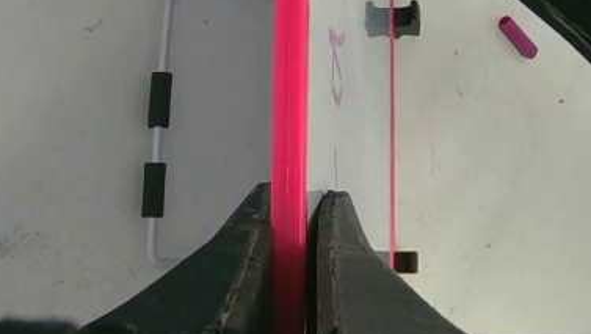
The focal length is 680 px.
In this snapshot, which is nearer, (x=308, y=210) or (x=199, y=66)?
(x=308, y=210)

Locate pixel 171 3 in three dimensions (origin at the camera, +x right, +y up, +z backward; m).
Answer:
(-0.062, 0.082, -0.339)

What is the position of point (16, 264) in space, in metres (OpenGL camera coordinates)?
(-0.117, -0.041, -0.292)

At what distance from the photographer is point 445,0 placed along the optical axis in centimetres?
47.8

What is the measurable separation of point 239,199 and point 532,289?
0.933 feet

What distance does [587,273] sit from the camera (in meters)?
0.58

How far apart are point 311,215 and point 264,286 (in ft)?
0.08

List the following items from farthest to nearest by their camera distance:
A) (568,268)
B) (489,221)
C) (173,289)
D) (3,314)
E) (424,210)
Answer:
(568,268) → (489,221) → (424,210) → (3,314) → (173,289)

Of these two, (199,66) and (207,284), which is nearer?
(207,284)

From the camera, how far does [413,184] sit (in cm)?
44.8

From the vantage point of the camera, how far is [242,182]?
365 millimetres

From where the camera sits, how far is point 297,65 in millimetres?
114

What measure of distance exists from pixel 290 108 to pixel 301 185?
1.3 centimetres

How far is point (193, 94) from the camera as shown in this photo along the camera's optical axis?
1.142 feet

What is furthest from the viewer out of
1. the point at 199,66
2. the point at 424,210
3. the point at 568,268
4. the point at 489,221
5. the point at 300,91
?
the point at 568,268

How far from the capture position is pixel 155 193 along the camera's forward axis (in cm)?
33.2

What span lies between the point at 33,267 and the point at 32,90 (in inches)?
3.00

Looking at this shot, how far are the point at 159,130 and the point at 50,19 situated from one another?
2.80 inches

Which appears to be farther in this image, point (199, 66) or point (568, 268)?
point (568, 268)

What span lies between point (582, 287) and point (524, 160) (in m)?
0.14

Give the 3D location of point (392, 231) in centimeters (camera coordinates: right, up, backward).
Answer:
(6.2, -4.1, -43.5)

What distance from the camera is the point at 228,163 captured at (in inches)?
14.15

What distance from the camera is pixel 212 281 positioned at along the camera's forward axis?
0.09 meters
